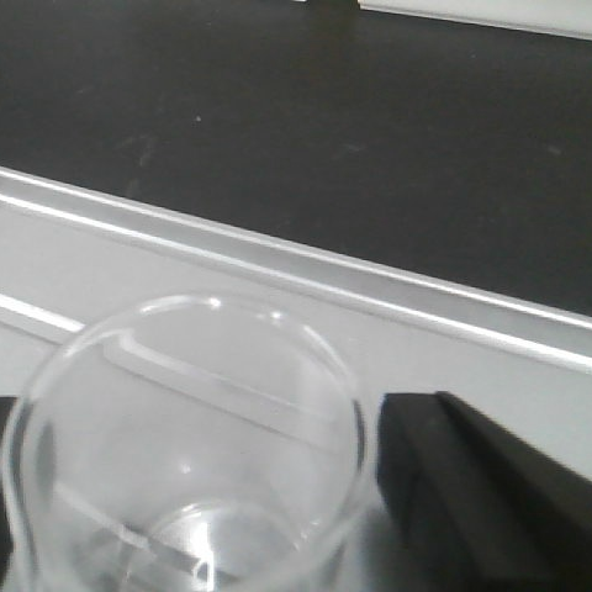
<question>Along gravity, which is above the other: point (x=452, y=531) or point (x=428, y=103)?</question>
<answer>point (x=452, y=531)</answer>
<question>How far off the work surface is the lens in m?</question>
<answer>0.131</answer>
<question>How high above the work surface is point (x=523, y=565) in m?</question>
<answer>0.058</answer>
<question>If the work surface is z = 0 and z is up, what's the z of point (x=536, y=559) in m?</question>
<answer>0.057</answer>
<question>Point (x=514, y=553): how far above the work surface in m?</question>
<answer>0.057</answer>
